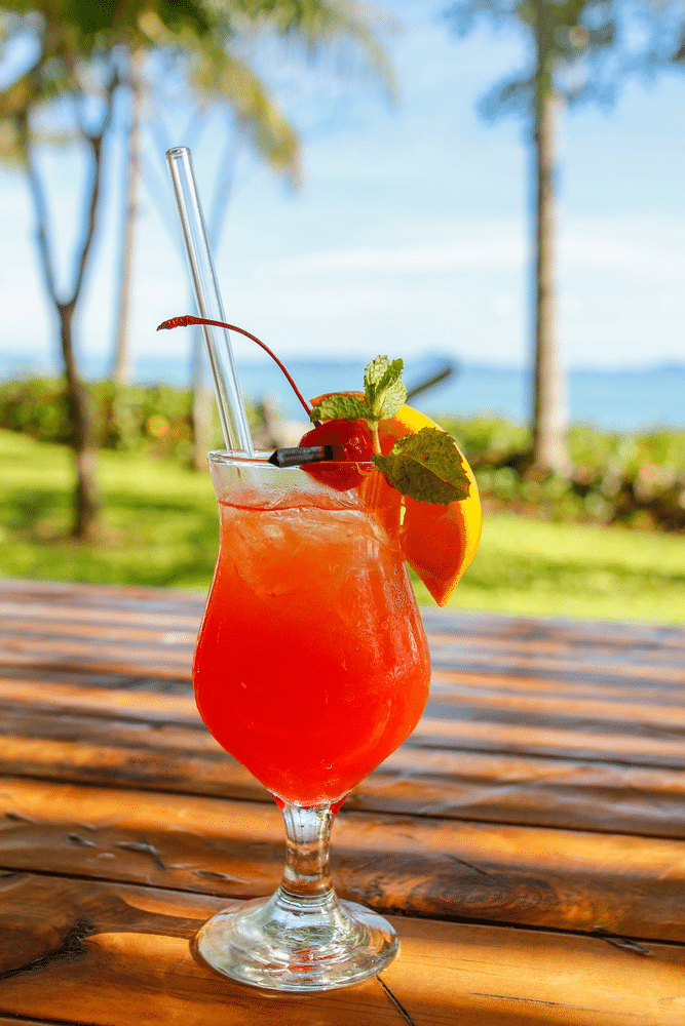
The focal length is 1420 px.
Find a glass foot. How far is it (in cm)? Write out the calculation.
Location: (298, 943)
Endpoints: (195, 941), (398, 943)
Size in pixels = √((398 − 195)² + (943 − 941)²) = 203 px
Physical size ≈ 6.5 cm
Distance = focal length × physical size ÷ size in pixels = 1420 × 6.5 ÷ 203 = 45.5 cm
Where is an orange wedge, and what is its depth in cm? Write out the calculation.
Location: (433, 523)
Endpoints: (398, 410), (456, 585)
Size in pixels = √((456 − 398)² + (585 − 410)²) = 184 px
Physical size ≈ 6.4 cm
Distance = focal length × physical size ÷ size in pixels = 1420 × 6.4 ÷ 184 = 49.4 cm
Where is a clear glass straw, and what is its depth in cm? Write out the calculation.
Location: (210, 303)
Endpoints: (176, 149), (240, 454)
Size in pixels = √((240 − 176)² + (454 − 149)²) = 312 px
Physical size ≈ 11.8 cm
Distance = focal length × physical size ÷ size in pixels = 1420 × 11.8 ÷ 312 = 53.7 cm
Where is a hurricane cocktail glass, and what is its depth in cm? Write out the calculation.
Location: (308, 695)
Endpoints: (300, 990), (316, 465)
Size in pixels = √((316 − 300)² + (990 − 465)²) = 525 px
Physical size ≈ 17.5 cm
Distance = focal length × physical size ÷ size in pixels = 1420 × 17.5 ÷ 525 = 47.3 cm
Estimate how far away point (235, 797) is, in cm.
56.1
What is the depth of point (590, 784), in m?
0.578
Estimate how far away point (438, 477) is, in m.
0.451
